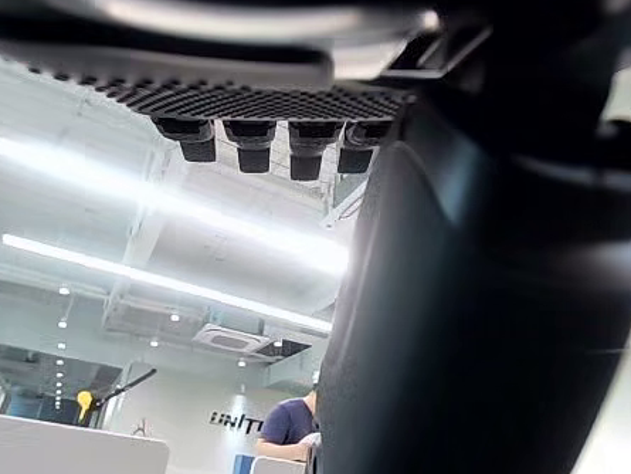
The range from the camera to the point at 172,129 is 10.6 centimeters.
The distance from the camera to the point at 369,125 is 8.9 centimeters.
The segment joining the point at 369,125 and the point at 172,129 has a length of 5.2 centimeters.
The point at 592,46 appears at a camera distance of 4.5 centimeters.
